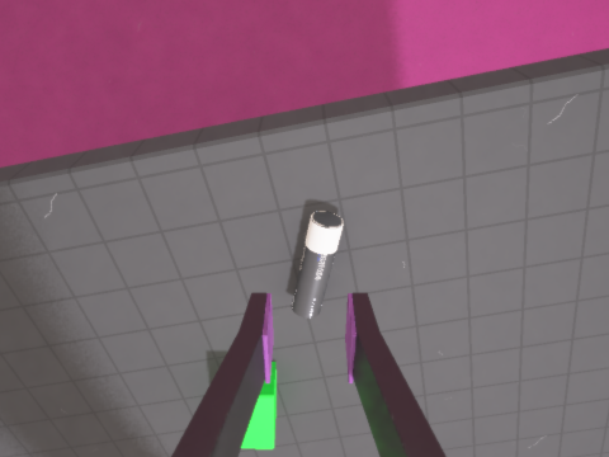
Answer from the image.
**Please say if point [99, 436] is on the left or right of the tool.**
Left.

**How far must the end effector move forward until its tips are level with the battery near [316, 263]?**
Approx. 9.2cm.

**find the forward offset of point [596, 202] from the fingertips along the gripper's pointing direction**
Approx. 11.3cm.

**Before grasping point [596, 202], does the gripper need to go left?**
No.

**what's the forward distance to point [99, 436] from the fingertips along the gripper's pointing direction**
Approx. 10.3cm.

